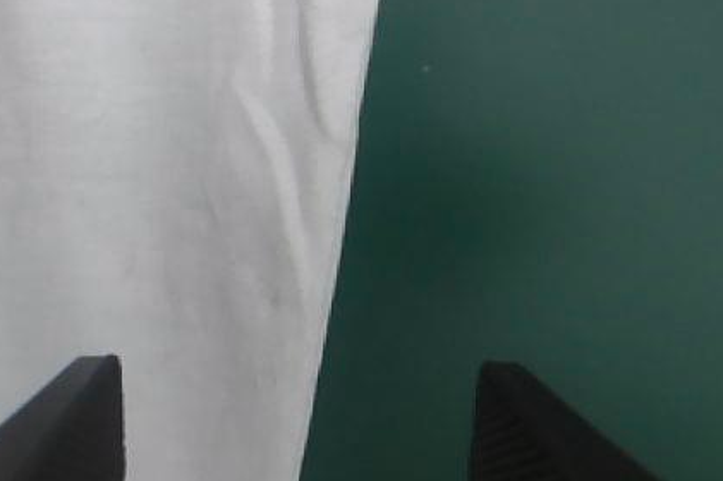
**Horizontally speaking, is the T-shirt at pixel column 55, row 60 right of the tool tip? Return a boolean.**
False

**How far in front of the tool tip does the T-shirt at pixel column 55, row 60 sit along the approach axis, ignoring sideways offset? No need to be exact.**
That'd be 3 inches.

